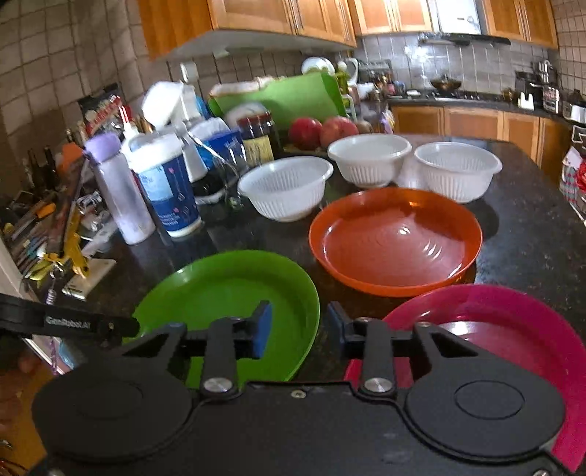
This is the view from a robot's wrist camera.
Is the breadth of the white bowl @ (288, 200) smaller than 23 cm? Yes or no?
yes
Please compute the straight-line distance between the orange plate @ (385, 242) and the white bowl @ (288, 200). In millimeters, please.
about 128 mm
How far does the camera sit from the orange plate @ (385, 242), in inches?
about 11.8 in
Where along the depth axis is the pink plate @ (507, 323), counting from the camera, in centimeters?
about 17.0 cm
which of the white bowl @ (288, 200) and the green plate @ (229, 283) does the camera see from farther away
the white bowl
